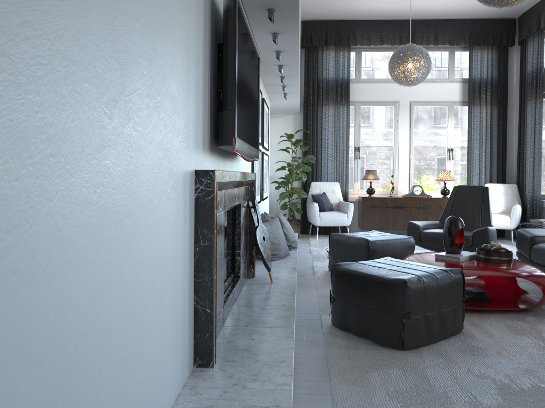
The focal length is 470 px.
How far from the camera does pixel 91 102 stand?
91 cm

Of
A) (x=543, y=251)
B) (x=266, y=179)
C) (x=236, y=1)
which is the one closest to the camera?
(x=236, y=1)

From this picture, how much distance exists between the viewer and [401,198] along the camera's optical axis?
683cm

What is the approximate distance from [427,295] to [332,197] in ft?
15.2

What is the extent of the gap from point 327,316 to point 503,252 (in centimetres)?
134

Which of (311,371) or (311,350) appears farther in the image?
(311,350)

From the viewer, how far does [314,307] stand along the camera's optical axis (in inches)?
127

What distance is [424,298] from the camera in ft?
8.13

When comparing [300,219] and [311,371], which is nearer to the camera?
[311,371]

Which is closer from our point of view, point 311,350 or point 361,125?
point 311,350

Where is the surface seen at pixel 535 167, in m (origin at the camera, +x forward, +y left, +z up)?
(6.47, -3.61, 0.24)

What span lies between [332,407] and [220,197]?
3.31 ft

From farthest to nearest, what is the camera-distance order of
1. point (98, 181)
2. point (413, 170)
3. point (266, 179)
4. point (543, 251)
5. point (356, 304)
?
point (413, 170) → point (266, 179) → point (543, 251) → point (356, 304) → point (98, 181)

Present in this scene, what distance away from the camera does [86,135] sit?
0.89m

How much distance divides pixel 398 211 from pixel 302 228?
1471mm

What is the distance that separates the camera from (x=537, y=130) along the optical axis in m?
6.41

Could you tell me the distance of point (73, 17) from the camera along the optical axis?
0.84 metres

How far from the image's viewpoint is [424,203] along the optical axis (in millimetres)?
6806

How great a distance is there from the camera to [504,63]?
7093mm

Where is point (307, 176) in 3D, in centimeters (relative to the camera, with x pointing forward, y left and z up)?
(729, -55, 13)

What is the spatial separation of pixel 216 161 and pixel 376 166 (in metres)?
5.42

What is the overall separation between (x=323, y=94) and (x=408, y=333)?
5.27m

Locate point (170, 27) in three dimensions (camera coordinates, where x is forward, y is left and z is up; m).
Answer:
(1.45, 0.31, 0.49)
